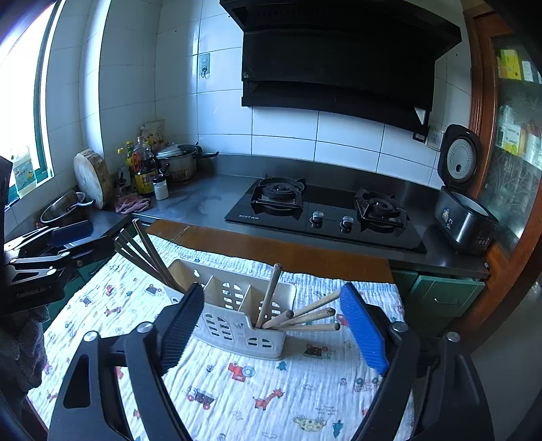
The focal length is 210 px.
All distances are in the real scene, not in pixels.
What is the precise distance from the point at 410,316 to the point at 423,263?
25.3 cm

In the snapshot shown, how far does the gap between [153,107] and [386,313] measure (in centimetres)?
147.0

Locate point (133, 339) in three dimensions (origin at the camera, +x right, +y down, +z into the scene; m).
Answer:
(-0.056, 0.044, 0.064)

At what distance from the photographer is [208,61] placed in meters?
0.793

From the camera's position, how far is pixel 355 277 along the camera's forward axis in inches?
19.01

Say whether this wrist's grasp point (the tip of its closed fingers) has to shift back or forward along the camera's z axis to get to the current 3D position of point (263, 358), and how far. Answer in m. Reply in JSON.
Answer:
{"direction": "forward", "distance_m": 0.177}

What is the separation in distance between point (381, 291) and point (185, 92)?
4.179ft

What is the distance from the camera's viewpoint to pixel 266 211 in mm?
768

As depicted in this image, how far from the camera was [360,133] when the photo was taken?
0.845 m

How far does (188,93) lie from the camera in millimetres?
913

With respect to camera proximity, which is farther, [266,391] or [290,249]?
[290,249]

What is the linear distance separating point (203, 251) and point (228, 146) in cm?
71.5

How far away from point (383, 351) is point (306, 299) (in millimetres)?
373

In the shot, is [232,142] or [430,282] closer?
[430,282]

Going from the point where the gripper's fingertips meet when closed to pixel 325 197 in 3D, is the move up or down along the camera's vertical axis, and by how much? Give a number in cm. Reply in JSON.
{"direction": "up", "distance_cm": 18.5}

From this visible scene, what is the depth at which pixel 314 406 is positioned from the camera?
22.9 cm

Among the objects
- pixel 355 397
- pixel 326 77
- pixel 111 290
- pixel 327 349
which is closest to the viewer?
pixel 355 397

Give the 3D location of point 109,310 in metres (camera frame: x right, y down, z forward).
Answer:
(-0.362, 0.180, 0.344)

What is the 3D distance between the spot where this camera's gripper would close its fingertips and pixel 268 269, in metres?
0.362

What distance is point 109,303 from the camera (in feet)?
1.184

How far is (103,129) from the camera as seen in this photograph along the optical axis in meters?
0.687

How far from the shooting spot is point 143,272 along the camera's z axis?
459 millimetres

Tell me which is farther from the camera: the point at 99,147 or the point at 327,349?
the point at 99,147

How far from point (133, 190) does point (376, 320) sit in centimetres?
108.5

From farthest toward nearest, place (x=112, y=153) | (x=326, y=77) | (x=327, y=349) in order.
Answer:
1. (x=112, y=153)
2. (x=326, y=77)
3. (x=327, y=349)

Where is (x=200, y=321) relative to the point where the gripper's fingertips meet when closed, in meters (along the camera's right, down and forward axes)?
(-0.106, 0.100, 0.152)

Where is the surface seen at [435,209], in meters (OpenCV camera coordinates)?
(0.726, -0.093, 0.702)
